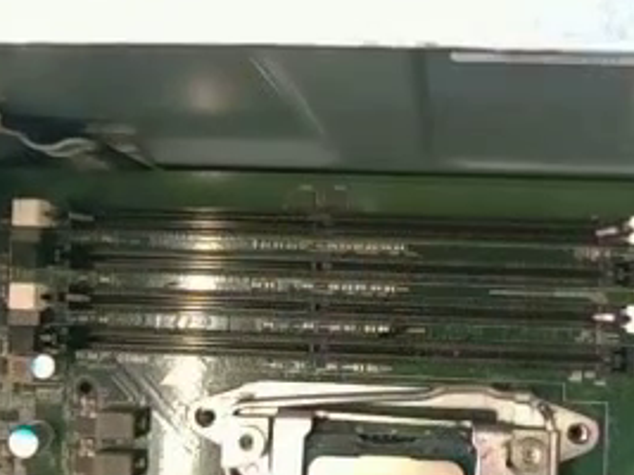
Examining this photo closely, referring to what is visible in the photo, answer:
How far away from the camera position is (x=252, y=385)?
0.794ft

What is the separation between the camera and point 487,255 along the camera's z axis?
0.234 m

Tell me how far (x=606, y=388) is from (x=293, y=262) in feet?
0.281

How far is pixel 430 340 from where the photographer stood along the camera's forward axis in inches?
9.27

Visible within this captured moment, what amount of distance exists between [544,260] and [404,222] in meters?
0.036

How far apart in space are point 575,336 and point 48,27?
0.551 feet

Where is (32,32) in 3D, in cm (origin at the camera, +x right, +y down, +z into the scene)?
(-2.8, -2.0, 9.6)

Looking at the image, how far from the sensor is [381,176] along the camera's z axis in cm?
23.6

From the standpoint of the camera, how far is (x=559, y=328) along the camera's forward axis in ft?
0.755

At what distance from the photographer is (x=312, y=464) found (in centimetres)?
23.1

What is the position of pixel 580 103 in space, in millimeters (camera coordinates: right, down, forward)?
(46, -23, 160)

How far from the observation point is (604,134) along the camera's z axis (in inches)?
7.19

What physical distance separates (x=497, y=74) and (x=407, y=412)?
4.38 inches

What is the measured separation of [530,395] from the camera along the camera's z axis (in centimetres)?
22.8

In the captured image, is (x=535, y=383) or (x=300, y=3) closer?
(x=300, y=3)

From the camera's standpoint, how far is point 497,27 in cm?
9.0

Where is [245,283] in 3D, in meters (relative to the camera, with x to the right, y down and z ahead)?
(-0.018, 0.012, 0.244)

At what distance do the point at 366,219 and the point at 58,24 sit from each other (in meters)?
0.150

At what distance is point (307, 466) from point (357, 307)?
4.2cm
